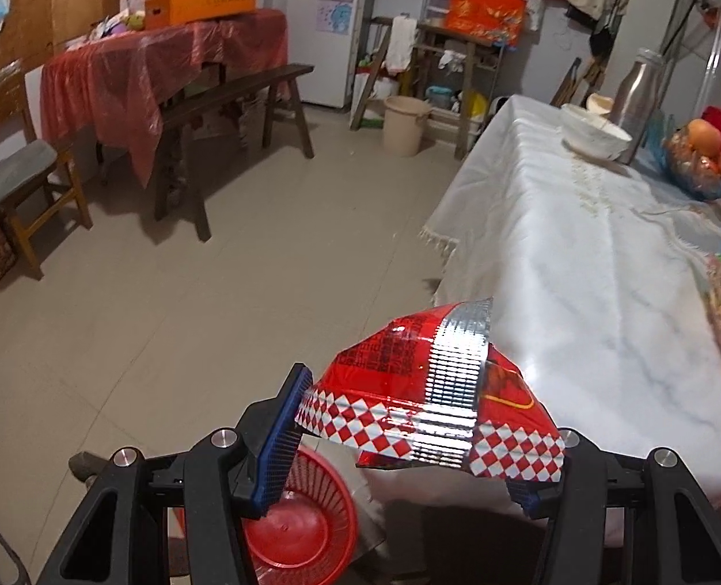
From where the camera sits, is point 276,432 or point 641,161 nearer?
point 276,432

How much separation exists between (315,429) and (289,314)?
101.7 cm

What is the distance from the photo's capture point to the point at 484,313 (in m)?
0.093

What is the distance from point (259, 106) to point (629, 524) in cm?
217.4

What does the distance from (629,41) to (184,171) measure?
2534 millimetres

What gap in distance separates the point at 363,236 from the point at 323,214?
204mm

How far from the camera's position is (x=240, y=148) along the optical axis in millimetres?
1775

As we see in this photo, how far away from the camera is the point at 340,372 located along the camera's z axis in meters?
0.088

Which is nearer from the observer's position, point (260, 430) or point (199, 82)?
point (260, 430)

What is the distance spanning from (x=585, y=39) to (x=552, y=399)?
256.3 centimetres

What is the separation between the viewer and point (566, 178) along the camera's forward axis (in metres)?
0.349

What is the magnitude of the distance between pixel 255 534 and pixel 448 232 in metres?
0.847

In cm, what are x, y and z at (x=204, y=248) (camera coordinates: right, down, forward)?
(-58.6, -16.0, 123.4)

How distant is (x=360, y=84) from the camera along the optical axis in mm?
1964

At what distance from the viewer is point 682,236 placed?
1.018 feet

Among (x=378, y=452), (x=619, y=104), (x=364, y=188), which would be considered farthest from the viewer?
(x=364, y=188)

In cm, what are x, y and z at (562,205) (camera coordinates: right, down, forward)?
(19.6, -8.5, 29.9)

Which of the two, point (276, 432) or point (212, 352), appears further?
point (212, 352)

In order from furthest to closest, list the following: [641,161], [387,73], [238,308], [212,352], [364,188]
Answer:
[387,73], [364,188], [238,308], [212,352], [641,161]

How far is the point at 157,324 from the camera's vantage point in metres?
0.987

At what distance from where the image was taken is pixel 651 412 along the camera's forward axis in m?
0.149

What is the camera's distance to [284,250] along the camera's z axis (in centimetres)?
126.4

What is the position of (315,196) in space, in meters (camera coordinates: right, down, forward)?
(-0.203, -0.419, 1.512)
